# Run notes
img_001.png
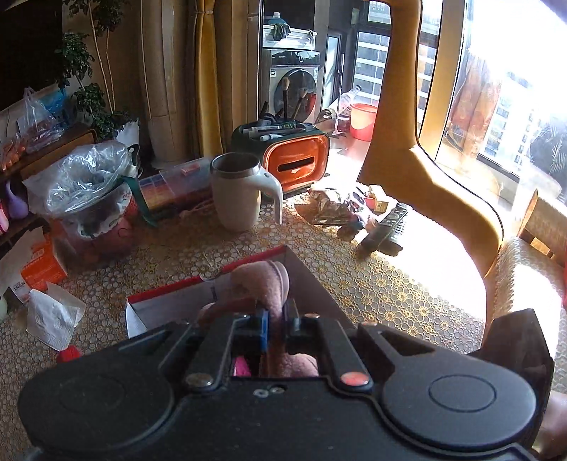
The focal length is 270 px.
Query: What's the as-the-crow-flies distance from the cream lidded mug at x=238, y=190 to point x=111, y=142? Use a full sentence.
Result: A string stretched from the cream lidded mug at x=238, y=190 to point x=111, y=142 would measure 0.259 m.
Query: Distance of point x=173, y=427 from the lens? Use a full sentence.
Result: The z-distance from the camera to point x=173, y=427 is 0.042 m.
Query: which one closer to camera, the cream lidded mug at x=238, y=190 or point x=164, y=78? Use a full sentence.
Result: The cream lidded mug at x=238, y=190 and point x=164, y=78 differ in depth, and the closer of them is the cream lidded mug at x=238, y=190.
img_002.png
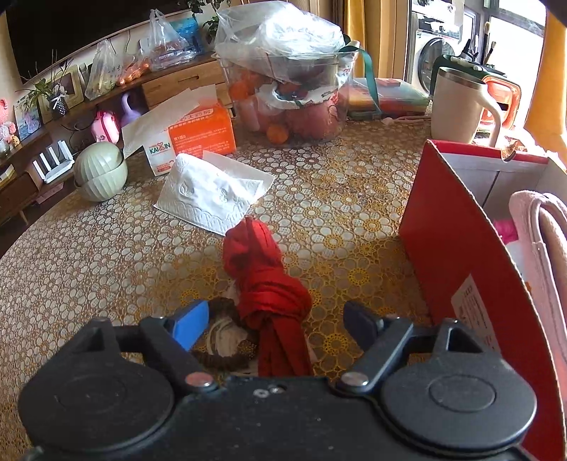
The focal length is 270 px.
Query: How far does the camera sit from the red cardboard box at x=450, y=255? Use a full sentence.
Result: The depth at the red cardboard box at x=450, y=255 is 0.150 m.
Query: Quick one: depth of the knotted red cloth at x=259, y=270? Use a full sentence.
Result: The depth of the knotted red cloth at x=259, y=270 is 0.179 m.
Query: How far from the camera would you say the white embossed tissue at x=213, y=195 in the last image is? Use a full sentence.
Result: The z-distance from the camera to the white embossed tissue at x=213, y=195 in the last image is 0.291 m.
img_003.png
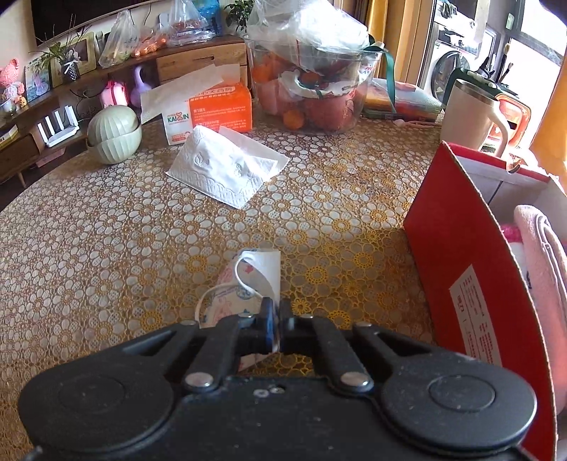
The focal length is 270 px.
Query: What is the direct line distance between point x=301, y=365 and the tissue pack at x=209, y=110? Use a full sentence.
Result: The straight-line distance between point x=301, y=365 and the tissue pack at x=209, y=110 is 0.323 m.
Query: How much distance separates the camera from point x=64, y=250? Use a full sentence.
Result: From where the picture was taken, point x=64, y=250 is about 0.229 m away.
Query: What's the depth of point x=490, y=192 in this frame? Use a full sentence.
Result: Seen from the camera, point x=490, y=192 lies at a depth of 0.205 m.
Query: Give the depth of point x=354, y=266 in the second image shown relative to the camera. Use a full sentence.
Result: Point x=354, y=266 in the second image shown appears at a camera distance of 0.227 m.
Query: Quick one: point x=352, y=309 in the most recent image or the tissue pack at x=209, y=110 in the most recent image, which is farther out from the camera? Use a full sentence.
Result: For the tissue pack at x=209, y=110 in the most recent image versus point x=352, y=309 in the most recent image, the deeper object is the tissue pack at x=209, y=110 in the most recent image.
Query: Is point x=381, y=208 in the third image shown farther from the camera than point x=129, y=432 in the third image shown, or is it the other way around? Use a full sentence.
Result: Of point x=381, y=208 in the third image shown and point x=129, y=432 in the third image shown, the more remote from the camera is point x=381, y=208 in the third image shown.
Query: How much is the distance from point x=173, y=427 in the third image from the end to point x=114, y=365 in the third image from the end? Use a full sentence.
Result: In the real scene, point x=173, y=427 in the third image from the end and point x=114, y=365 in the third image from the end are separated by 0.029 m, point to point.
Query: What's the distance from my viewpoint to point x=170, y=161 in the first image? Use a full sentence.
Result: The range from the camera to point x=170, y=161 in the first image is 1.569 m.
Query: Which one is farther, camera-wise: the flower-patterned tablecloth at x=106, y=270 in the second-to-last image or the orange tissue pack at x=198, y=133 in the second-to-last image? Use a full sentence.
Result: Between the flower-patterned tablecloth at x=106, y=270 in the second-to-last image and the orange tissue pack at x=198, y=133 in the second-to-last image, the more distant from the lens is the orange tissue pack.
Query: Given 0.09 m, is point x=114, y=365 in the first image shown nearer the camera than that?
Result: Yep.
